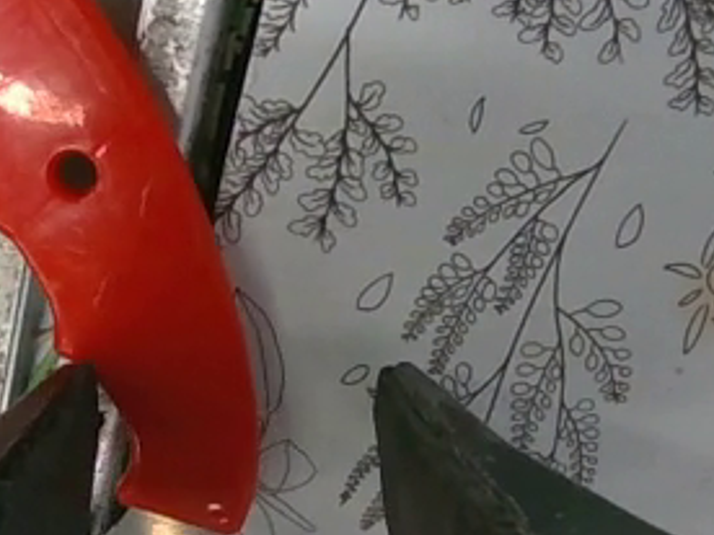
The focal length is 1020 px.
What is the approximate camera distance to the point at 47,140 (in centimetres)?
13.7

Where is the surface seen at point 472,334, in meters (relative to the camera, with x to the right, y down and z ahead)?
(0.017, 0.010, 0.152)

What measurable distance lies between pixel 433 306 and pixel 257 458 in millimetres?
35

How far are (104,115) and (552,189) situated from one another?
63 mm

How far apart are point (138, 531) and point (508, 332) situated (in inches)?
2.56

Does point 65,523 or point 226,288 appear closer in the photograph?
point 65,523

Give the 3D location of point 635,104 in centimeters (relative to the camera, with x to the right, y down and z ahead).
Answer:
(3.8, -2.2, 14.3)

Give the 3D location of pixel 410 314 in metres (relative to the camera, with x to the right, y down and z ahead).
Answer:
(0.007, 0.007, 0.150)

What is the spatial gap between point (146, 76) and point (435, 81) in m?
0.040

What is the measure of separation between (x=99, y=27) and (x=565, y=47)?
0.206 ft

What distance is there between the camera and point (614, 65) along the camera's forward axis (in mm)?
141

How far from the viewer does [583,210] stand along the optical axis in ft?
0.481

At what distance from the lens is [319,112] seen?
14.2 cm

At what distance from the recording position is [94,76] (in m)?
0.134

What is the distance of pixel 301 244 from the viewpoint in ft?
0.483

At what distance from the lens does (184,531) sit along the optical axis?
15.8cm

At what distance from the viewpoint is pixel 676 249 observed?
149 mm

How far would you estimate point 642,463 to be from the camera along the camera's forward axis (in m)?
0.158

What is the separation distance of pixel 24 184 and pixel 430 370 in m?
0.065

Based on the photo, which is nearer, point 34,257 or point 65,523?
point 65,523
